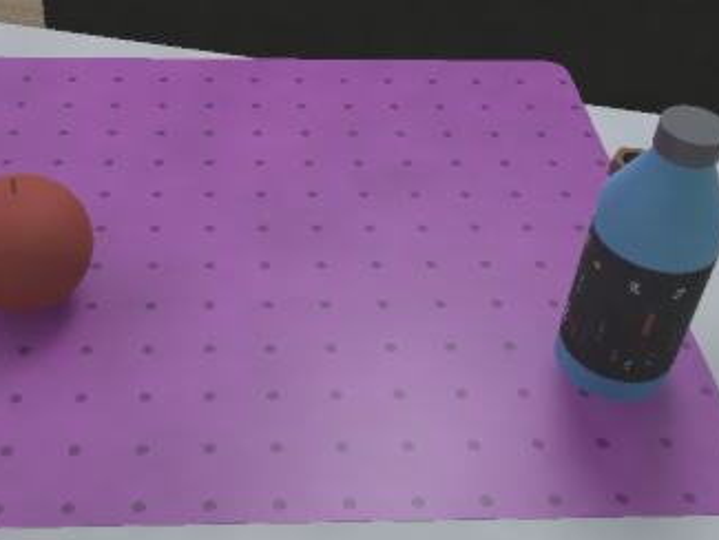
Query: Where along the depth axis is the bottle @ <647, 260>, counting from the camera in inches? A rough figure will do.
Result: The bottle @ <647, 260> sits about 20 inches away.
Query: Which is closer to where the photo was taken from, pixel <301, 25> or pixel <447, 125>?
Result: The nearer one is pixel <447, 125>.
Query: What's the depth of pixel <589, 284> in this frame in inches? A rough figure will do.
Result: The camera is 21 inches from pixel <589, 284>.
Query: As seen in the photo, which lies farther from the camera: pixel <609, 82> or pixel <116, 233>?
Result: I'd go with pixel <609, 82>.
